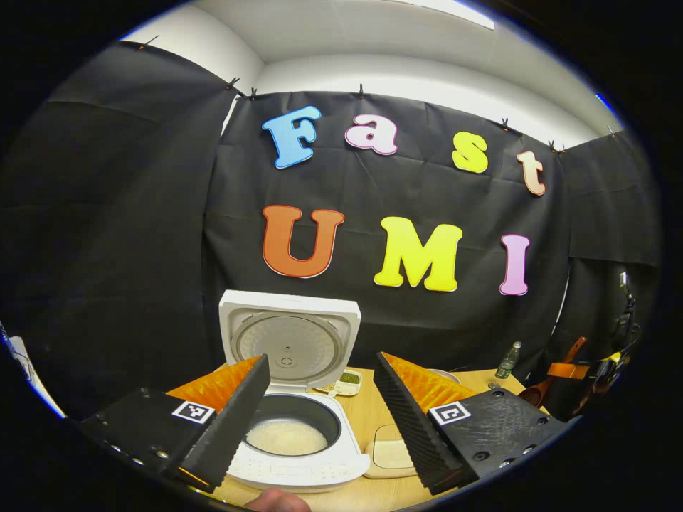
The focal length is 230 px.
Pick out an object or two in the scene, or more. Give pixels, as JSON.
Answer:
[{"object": "white rice cooker", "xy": [297, 466]}, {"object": "wooden spoon", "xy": [533, 395]}]

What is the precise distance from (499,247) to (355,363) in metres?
0.79

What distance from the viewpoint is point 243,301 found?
1.015 feet

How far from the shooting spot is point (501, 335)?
75.1 centimetres

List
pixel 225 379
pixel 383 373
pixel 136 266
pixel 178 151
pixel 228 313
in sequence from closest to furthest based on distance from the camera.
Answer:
pixel 225 379 < pixel 383 373 < pixel 228 313 < pixel 136 266 < pixel 178 151

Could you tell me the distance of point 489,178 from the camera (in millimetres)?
767

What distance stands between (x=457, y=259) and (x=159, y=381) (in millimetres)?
1343

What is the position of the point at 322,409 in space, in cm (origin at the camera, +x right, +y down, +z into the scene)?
(-3.2, 33.4, 34.1)

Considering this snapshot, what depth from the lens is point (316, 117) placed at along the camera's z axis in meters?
0.81

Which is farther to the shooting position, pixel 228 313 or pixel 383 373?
pixel 228 313

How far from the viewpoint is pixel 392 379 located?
10.6 centimetres

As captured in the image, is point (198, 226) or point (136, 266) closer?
point (136, 266)

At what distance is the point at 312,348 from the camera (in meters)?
0.36

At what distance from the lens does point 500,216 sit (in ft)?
2.49

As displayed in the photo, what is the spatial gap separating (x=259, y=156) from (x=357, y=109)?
1.616 ft

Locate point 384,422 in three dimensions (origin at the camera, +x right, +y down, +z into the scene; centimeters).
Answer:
(11.6, 47.9, 42.5)

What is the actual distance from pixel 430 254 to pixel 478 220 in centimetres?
26.5

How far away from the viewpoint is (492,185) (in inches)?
30.14
